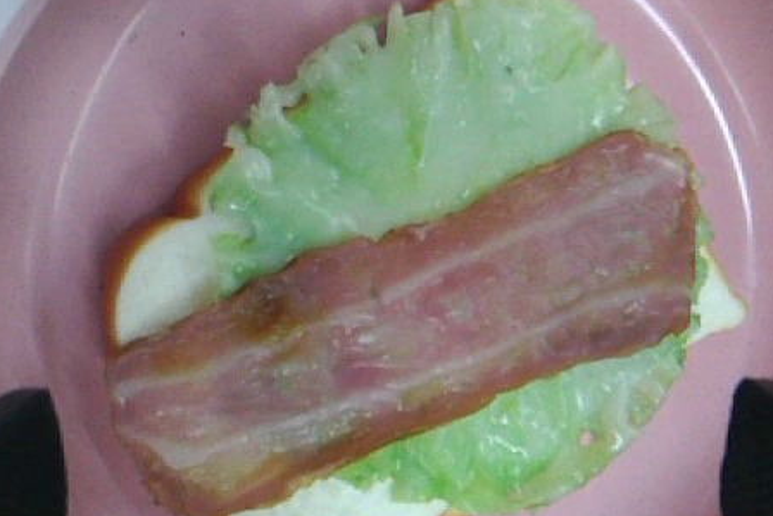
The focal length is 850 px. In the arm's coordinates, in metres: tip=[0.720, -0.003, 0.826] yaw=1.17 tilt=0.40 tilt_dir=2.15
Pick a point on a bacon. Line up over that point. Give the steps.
Bacon: at (364, 346)
Where the gripper would land: (324, 362)
Error right in the picture ≈ 0.010 m
Error up in the picture ≈ 0.003 m
Picture right, in the arm's axes = (cos(yaw), sin(yaw)) = (cos(1.17), sin(1.17)) = (0.390, 0.921)
Picture up, in the arm's axes = (-sin(yaw), cos(yaw)) = (-0.921, 0.390)
Move = error right × picture right + error up × picture up = 0.010 × (0.390, 0.921) + 0.003 × (-0.921, 0.390) = (0.001, 0.010) m
Goal = tip + move = (0.720, -0.003) + (0.001, 0.010) = (0.721, 0.007) m
Length of the move = √(0.001² + 0.010²) = 0.010 m
Lined up to begin with (within 0.02 m)? 0.010 < 0.02, so yes
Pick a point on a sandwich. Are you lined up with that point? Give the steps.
Sandwich: at (437, 280)
Where the gripper would land: (324, 362)
Error right in the picture ≈ 0.024 m
Error up in the picture ≈ 0.017 m
Picture right, in the arm's axes = (cos(yaw), sin(yaw)) = (cos(1.17), sin(1.17)) = (0.390, 0.921)
Picture up, in the arm's axes = (-sin(yaw), cos(yaw)) = (-0.921, 0.390)
Move = error right × picture right + error up × picture up = 0.024 × (0.390, 0.921) + 0.017 × (-0.921, 0.390) = (-0.006, 0.029) m
Goal = tip + move = (0.720, -0.003) + (-0.006, 0.029) = (0.714, 0.026) m
Length of the move = √((-0.006)² + 0.029²) = 0.030 m
Lined up (within 0.02 m)? 0.030 ≥ 0.02, so no
